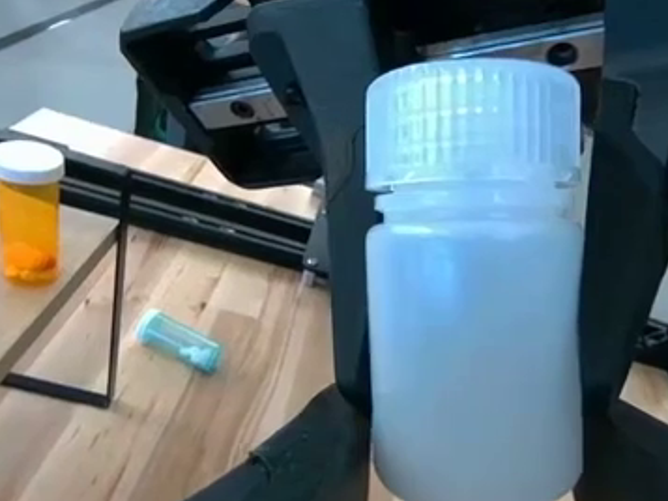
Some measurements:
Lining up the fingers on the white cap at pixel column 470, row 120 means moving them 0 cm to the left and 5 cm up.
